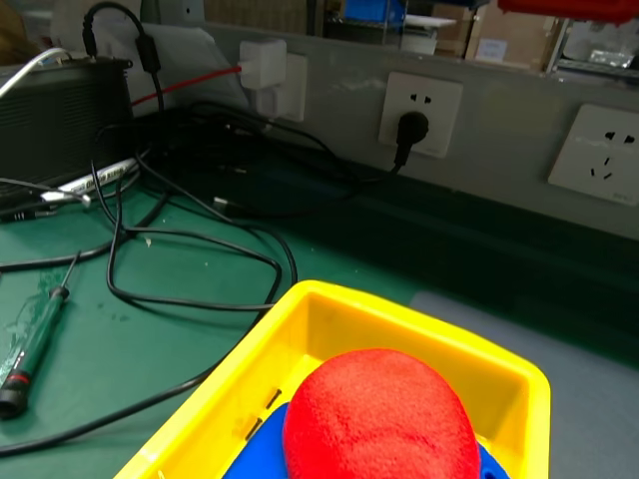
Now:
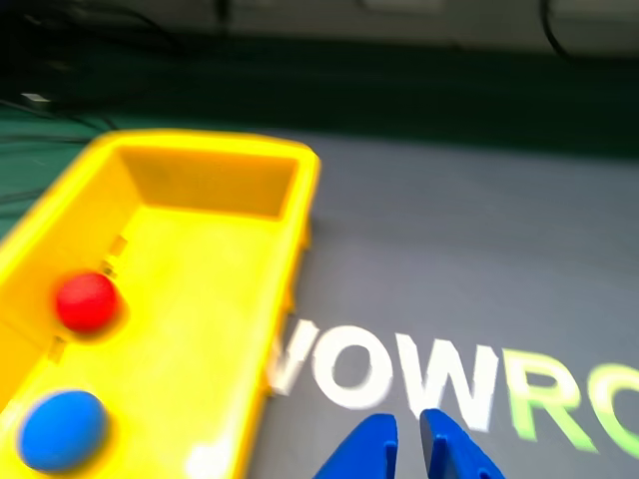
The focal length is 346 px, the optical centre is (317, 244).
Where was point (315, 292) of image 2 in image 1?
out of view
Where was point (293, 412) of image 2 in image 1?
out of view
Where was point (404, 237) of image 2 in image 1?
[625, 458]
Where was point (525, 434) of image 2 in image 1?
out of view
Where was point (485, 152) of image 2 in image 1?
out of view
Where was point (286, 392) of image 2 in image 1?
out of view
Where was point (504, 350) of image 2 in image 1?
out of view
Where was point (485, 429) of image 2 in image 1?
out of view
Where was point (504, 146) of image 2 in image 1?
out of view
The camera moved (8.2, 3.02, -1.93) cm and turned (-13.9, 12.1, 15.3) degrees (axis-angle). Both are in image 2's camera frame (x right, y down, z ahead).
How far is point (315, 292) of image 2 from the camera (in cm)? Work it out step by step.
In image 1: out of view, so can't triangulate
Depth ≈ 23.0 cm
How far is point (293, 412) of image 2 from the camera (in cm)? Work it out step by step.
In image 1: out of view, so can't triangulate
Depth ≈ 18.2 cm
